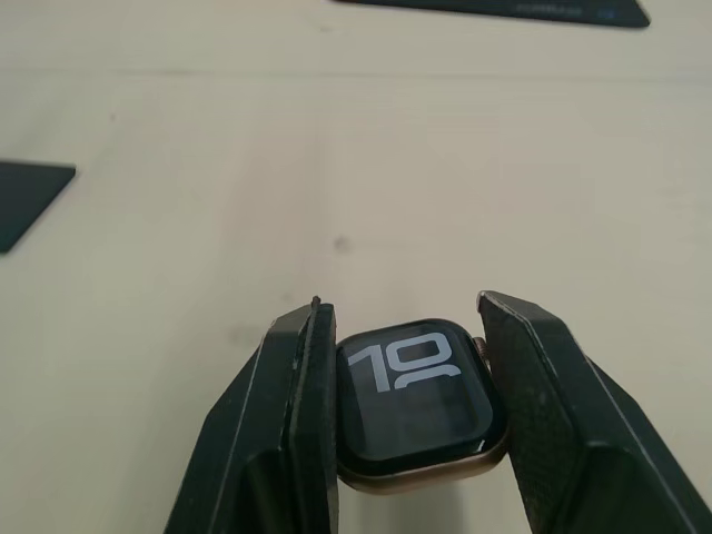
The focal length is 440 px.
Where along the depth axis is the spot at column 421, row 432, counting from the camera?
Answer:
Around 8.1 cm.
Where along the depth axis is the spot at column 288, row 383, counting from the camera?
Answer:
Around 6.6 cm.
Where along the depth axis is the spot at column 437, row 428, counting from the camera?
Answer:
Around 8.0 cm.
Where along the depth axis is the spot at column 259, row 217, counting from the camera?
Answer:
Around 18.1 cm.
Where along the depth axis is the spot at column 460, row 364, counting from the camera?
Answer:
Around 9.0 cm.
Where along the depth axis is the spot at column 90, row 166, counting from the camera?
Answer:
Around 20.3 cm.
